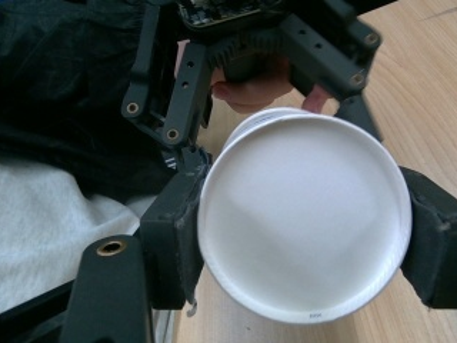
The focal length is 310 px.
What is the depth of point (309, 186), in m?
0.07
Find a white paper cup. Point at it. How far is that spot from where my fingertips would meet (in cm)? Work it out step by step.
Where the fingertips would meet: at (295, 189), depth ~ 11.2 cm
White paper cup: at (306, 216), depth ~ 7.4 cm
Forward = object depth - fingertip depth = 7.4 - 11.2 = -3.8 cm
Right of the fingertips ~ 0.0 cm
Down from the fingertips ~ 0.4 cm
Total distance = sqrt(forward**2 + right**2 + down**2) = sqrt((-3.8)**2 + 0.0**2 + 0.4**2) = 3.8 cm
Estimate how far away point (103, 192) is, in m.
0.34
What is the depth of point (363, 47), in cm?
14.4
